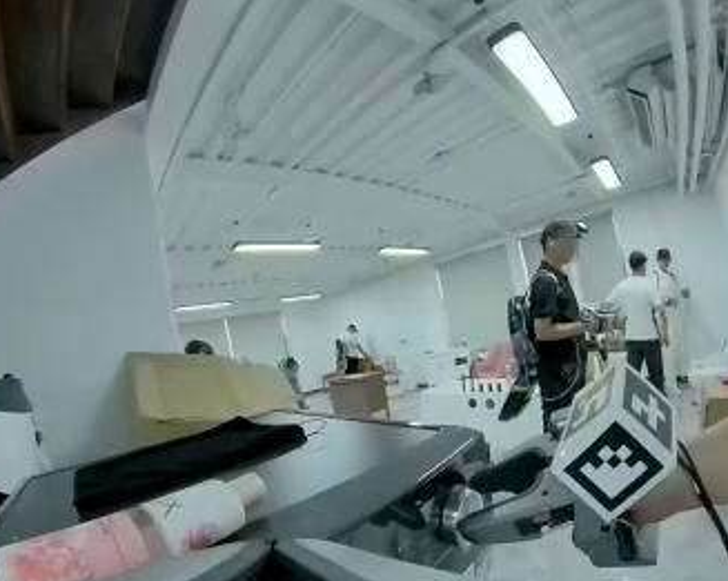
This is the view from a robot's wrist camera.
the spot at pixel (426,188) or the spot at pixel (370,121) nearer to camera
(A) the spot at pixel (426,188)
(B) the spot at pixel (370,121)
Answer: (B)
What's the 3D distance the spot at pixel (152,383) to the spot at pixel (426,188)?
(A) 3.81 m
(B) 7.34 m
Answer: (A)
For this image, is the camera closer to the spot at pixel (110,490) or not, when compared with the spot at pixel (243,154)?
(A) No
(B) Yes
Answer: (B)
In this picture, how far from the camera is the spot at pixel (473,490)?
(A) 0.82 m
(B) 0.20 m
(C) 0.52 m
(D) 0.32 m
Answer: (D)
